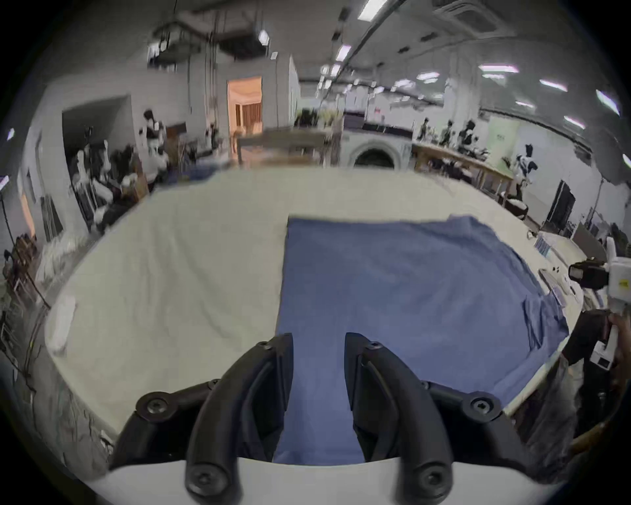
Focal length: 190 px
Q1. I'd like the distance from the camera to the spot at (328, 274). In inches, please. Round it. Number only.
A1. 12

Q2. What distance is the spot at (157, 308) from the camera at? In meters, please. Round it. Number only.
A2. 0.23

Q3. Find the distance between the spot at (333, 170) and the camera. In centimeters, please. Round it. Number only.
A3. 86

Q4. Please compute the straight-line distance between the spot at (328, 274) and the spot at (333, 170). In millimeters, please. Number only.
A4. 707

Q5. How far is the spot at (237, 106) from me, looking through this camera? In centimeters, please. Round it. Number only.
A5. 457

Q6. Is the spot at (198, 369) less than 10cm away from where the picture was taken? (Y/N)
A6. N.

